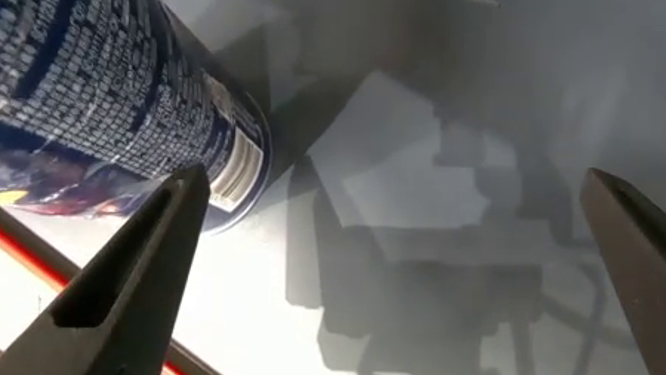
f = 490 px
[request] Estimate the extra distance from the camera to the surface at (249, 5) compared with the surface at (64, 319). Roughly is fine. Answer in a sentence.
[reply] Depth difference is 149 mm.
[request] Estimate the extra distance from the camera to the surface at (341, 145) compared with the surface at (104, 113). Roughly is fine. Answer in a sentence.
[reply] Depth difference is 117 mm.
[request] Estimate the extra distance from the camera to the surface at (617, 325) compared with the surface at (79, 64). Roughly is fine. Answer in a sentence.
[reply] Depth difference is 100 mm.
